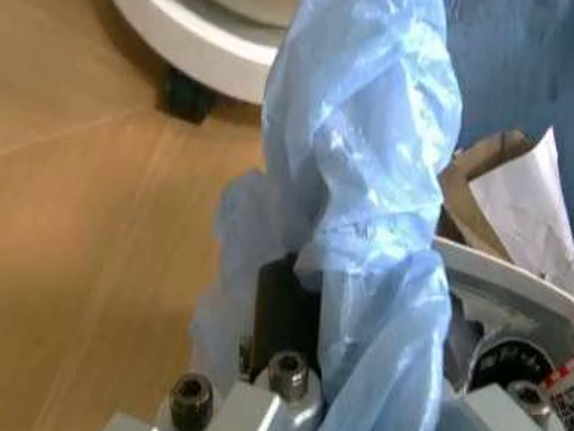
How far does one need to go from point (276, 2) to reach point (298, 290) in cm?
32.0

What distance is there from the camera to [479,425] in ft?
0.250

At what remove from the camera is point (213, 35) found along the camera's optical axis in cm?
42.8

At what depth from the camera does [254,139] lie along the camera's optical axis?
525mm

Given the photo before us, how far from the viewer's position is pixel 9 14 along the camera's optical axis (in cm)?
51.4

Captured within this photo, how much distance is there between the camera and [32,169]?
460 millimetres

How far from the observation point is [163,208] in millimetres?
476

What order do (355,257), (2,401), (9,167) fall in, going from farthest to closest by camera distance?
(9,167), (2,401), (355,257)

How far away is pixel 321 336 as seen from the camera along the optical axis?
0.325 feet

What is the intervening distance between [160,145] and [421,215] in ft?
1.420

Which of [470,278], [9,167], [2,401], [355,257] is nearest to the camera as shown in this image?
[355,257]

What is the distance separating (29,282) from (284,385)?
404 millimetres

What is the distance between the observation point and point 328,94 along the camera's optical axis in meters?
0.101

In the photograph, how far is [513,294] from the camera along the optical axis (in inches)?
7.27

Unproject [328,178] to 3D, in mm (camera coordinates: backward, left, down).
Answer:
(-99, -8, -6)

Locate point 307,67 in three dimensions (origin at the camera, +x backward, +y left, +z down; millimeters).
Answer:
(-105, -4, -24)

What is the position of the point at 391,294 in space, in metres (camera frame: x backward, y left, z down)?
(-0.097, -0.021, 0.012)

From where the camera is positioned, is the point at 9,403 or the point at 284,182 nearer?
the point at 284,182

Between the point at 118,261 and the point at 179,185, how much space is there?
3.29 inches

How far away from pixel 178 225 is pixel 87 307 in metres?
0.101

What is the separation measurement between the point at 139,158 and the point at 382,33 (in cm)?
42.1

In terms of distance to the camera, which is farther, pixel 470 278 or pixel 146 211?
pixel 146 211

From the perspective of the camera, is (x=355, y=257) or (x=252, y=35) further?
(x=252, y=35)
